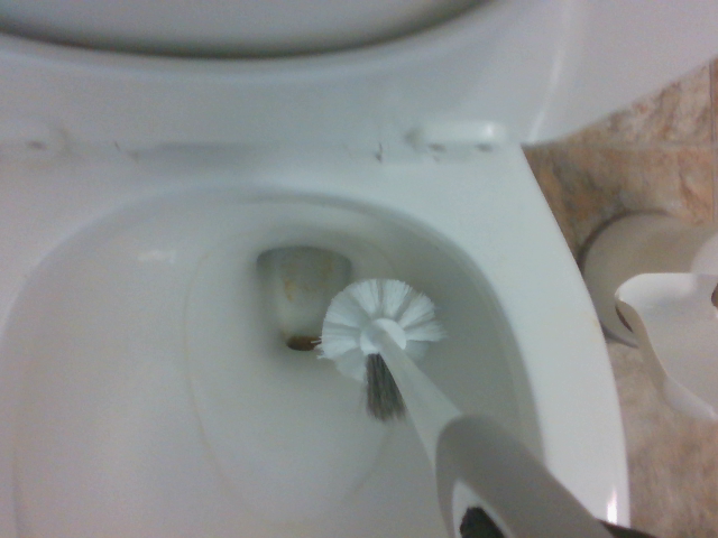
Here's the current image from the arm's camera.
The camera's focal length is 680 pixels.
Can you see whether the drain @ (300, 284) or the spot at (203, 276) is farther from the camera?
drain @ (300, 284)
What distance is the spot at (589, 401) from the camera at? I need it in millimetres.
325
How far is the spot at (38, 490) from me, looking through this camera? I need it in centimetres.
39.0
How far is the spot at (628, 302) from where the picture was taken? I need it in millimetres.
620
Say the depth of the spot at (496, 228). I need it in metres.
0.330
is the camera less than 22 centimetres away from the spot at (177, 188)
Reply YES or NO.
NO
